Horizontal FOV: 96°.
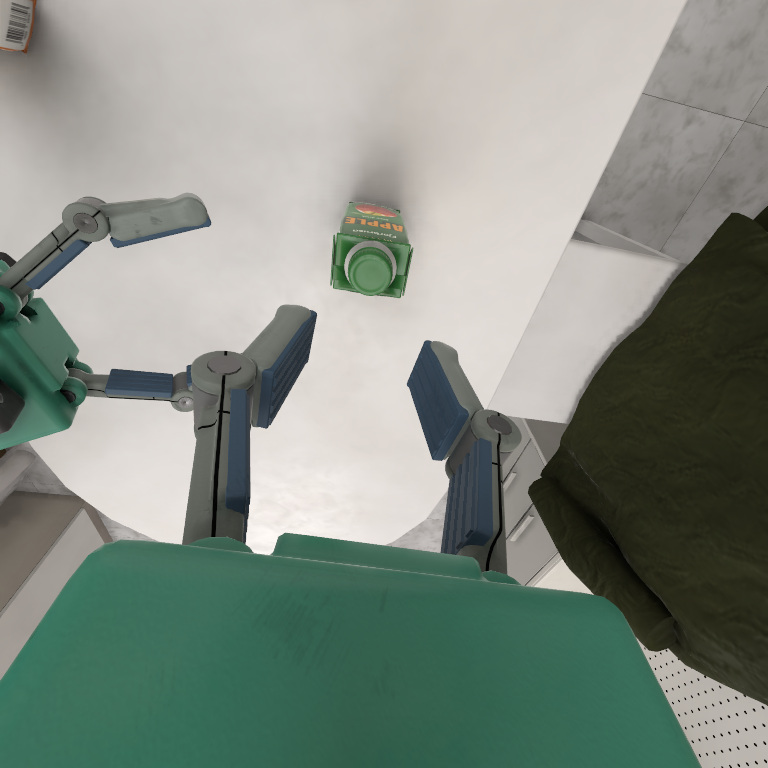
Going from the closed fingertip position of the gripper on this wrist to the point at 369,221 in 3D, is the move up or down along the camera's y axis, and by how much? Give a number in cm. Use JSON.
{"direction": "up", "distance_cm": 10.2}

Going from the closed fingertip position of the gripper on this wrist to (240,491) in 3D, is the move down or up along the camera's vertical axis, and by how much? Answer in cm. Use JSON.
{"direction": "down", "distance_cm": 2.7}

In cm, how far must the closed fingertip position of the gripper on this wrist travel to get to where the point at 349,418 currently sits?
31.1

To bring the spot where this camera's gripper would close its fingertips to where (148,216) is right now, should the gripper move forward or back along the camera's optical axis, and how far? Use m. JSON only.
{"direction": "forward", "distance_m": 0.022}

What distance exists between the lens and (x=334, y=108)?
0.247m

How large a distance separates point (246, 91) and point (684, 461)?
729 millimetres

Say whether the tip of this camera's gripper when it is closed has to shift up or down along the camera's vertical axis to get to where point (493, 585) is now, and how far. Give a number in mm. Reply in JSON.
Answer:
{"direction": "down", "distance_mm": 35}

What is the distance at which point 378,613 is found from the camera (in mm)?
39

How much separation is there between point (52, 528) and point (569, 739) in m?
2.268

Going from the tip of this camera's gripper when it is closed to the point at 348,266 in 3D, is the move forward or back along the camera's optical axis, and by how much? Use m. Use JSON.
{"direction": "forward", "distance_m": 0.074}

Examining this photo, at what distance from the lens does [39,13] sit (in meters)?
0.216

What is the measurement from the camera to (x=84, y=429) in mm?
435

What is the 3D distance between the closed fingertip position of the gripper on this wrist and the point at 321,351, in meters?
0.253

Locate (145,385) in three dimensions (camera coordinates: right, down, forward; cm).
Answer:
(-13.3, 0.1, 19.0)

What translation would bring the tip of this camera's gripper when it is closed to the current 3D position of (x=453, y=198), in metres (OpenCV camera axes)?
(0.065, -0.147, 0.157)

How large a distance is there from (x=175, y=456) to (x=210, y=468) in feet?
1.573

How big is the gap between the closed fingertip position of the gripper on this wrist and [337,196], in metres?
0.216

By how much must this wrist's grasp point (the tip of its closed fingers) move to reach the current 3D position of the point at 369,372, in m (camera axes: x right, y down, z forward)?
(-0.009, -0.006, 0.262)

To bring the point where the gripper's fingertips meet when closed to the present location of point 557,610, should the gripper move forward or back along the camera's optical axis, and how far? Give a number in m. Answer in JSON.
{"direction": "back", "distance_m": 0.081}

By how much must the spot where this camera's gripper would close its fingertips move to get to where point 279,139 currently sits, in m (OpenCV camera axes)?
(-0.072, -0.177, 0.131)
